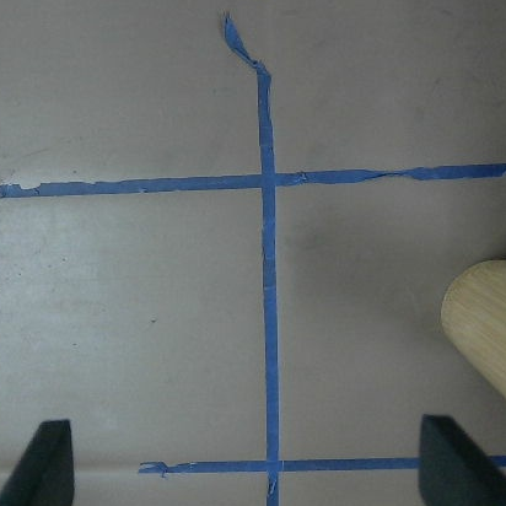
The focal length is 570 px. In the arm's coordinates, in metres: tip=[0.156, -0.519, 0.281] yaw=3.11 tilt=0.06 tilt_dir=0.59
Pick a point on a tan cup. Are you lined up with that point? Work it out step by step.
Tan cup: at (505, 313)
Going straight down, the gripper lands at: (235, 253)
Offset right in the picture ~ 0.169 m
Offset up in the picture ~ -0.026 m
Picture right, in the arm's axes = (cos(yaw), sin(yaw)) = (cos(3.11), sin(3.11)) = (-1.000, 0.032)
Picture up, in the arm's axes = (-sin(yaw), cos(yaw)) = (-0.032, -1.000)
Move = offset right * picture right + offset up * picture up = 0.169 * (-1.000, 0.032) + (-0.026) * (-0.032, -1.000) = (-0.168, 0.031) m
Goal = tip + move = (0.156, -0.519) + (-0.168, 0.031) = (-0.012, -0.488) m
Distance to move = sqrt((-0.168)**2 + 0.031**2) = 0.171 m
Lined up (within 0.02 m)? 0.171 >= 0.02, so no
